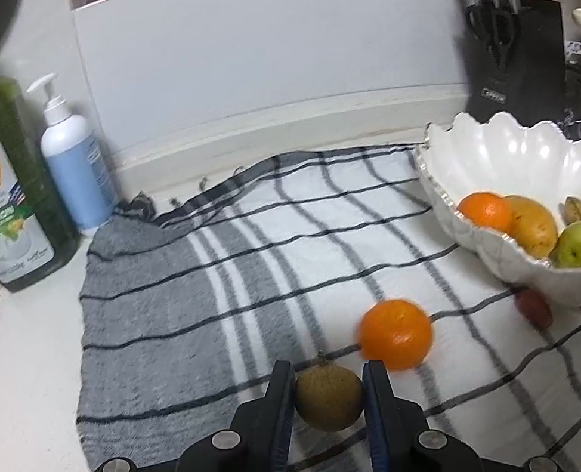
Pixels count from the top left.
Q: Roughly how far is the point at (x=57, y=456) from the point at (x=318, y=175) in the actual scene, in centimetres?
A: Approx. 36.6 cm.
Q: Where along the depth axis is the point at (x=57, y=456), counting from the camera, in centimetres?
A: Approx. 18.3 cm.
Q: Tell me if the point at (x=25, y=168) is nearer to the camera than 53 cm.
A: Yep.
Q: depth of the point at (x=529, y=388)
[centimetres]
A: Approx. 18.3 cm.
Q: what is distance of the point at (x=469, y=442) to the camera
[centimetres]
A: Approx. 16.6 cm.
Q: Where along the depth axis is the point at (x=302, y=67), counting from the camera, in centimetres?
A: Approx. 42.8 cm.
